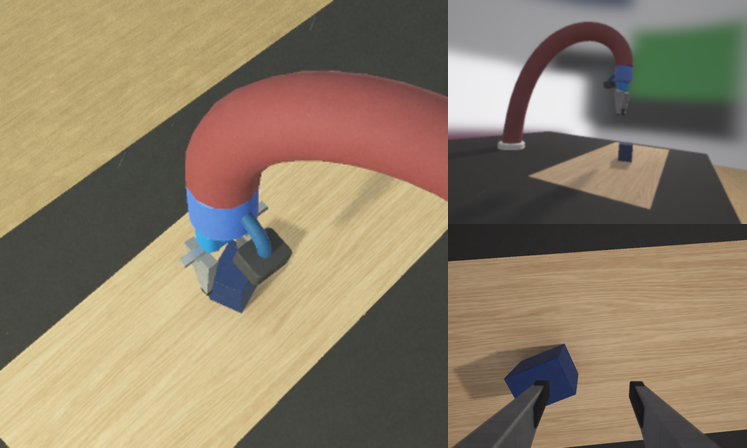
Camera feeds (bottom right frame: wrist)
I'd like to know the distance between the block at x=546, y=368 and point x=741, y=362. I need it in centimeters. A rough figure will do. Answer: 26 cm
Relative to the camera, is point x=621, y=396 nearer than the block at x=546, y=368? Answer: no
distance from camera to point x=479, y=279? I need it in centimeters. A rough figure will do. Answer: 24 cm
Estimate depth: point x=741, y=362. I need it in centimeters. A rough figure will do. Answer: 28 cm
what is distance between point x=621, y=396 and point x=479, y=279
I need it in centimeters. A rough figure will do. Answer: 24 cm
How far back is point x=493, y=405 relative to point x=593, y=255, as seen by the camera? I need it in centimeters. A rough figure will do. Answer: 4 cm
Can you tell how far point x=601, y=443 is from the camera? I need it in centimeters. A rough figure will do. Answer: 29 cm
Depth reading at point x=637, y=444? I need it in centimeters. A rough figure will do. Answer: 30 cm
